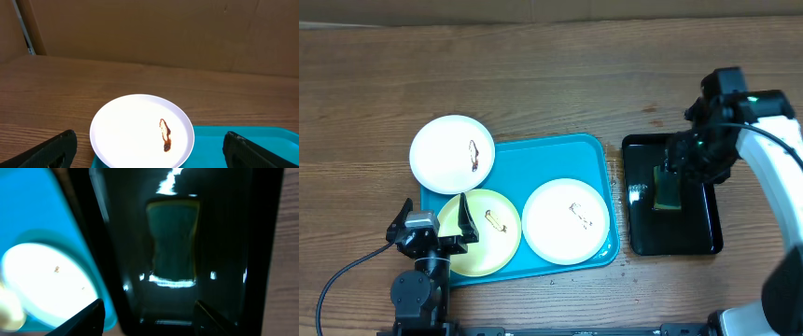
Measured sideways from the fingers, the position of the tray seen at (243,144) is 4.8cm to the right.
